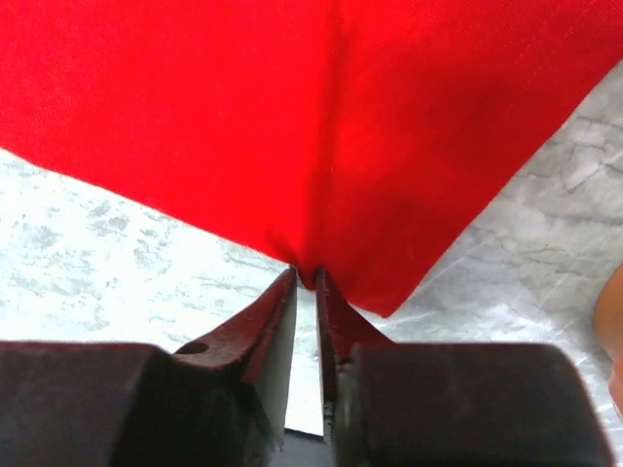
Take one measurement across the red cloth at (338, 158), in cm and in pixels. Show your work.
Physical span ~ 16.1 cm
Opposite edges: (24, 158), (528, 158)
Span in pixels = 528 - 24 = 504 px
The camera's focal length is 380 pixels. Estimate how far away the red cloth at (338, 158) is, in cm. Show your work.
Distance = focal length * physical span / span in pixels = 380 * 16.1 / 504 = 12.1 cm
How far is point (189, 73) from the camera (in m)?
0.107
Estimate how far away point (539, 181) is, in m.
0.125
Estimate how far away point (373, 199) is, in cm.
12.9
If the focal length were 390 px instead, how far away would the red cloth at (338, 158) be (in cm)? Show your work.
Distance = focal length * physical span / span in pixels = 390 * 16.1 / 504 = 12.5 cm
